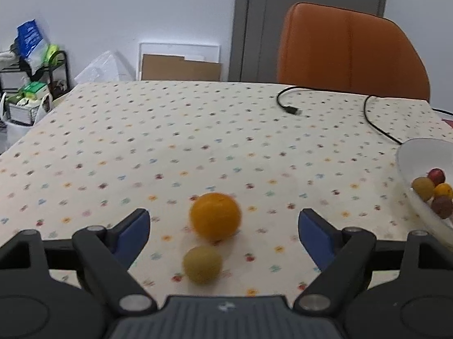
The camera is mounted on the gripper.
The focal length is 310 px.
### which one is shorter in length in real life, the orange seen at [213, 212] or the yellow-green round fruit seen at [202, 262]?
yellow-green round fruit

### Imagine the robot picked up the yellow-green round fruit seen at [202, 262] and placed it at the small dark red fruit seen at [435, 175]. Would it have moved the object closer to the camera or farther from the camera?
farther

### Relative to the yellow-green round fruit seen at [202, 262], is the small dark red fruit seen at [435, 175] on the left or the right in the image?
right

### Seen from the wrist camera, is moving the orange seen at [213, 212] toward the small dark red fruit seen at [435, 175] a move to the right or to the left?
right

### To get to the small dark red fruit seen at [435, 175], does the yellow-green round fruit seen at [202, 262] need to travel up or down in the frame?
up

